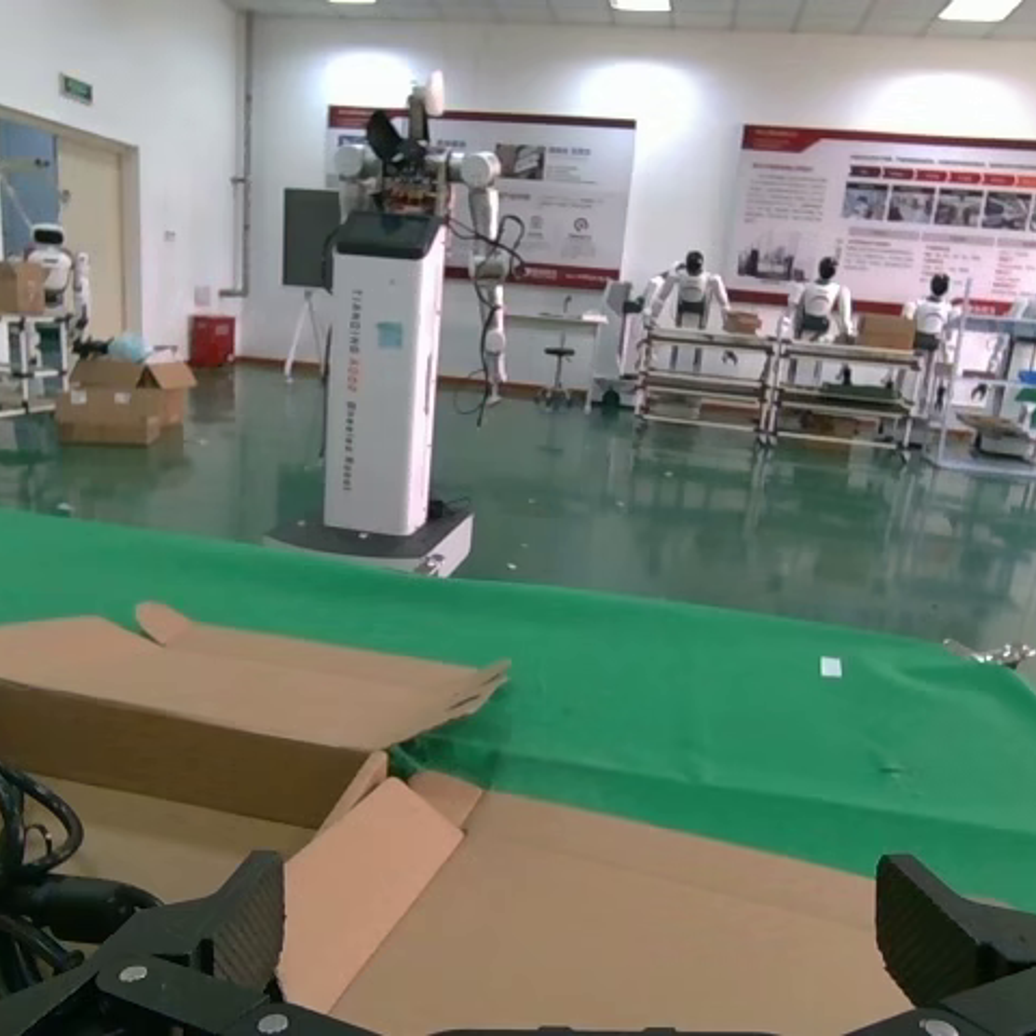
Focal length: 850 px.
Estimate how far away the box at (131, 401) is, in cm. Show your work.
True size ≈ 70.4 cm
Edge pixels: (57, 401), (184, 401)
Size in pixels = 184 − 57 = 127 px
Distance from the camera = focal length × true size ÷ size in pixels = 850 × 70.4 ÷ 127 = 471.2 cm
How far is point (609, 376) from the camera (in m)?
6.644
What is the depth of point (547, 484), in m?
4.552
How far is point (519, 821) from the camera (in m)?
0.464
